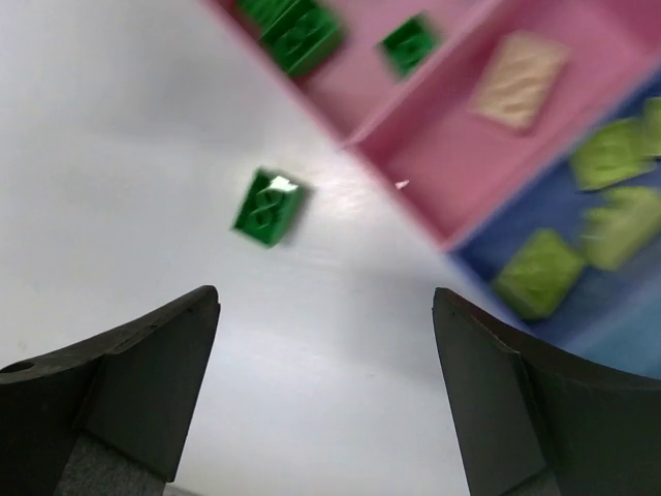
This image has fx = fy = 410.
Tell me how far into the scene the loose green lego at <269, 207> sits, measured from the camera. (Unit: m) 0.274
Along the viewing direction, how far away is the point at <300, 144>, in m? 0.286
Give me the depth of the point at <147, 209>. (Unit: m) 0.316
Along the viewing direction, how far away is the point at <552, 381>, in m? 0.068
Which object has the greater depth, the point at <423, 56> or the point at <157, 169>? point at <157, 169>
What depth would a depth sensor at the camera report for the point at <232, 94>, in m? 0.293
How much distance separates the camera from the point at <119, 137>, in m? 0.315
